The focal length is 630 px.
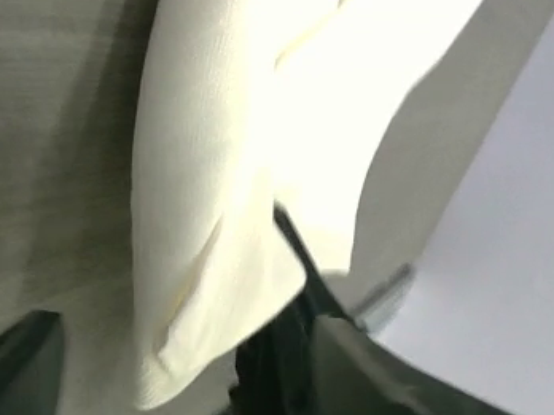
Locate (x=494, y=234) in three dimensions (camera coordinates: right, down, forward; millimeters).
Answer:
(275, 36, 836)

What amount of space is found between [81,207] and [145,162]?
0.03 m

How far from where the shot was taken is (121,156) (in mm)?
175

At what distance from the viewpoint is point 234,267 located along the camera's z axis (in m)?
0.18

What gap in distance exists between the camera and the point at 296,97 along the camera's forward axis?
0.25 metres

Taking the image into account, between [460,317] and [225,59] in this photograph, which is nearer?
[225,59]

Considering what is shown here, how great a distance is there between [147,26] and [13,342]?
88 mm

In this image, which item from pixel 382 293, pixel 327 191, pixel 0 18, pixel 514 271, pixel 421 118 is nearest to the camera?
pixel 0 18

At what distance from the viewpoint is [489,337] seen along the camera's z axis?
859 mm

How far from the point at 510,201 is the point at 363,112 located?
0.57 m

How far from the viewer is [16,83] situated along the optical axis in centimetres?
13.0

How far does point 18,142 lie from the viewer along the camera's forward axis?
5.44 inches

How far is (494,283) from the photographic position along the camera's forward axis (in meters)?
0.84

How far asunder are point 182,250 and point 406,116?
29.1 centimetres

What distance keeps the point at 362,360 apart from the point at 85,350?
0.13m

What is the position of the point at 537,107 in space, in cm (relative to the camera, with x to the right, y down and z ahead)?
(30.8, -11.8, 79.4)

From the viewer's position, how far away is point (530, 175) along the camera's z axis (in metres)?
0.81

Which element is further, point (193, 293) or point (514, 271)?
point (514, 271)

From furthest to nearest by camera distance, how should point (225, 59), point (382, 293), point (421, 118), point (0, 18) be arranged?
1. point (382, 293)
2. point (421, 118)
3. point (225, 59)
4. point (0, 18)

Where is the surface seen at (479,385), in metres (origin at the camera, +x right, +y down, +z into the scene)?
(0.274, 0.244, 0.874)

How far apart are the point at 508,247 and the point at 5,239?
77.1cm

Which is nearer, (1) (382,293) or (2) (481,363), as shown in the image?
(1) (382,293)

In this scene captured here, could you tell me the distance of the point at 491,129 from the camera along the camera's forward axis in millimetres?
807
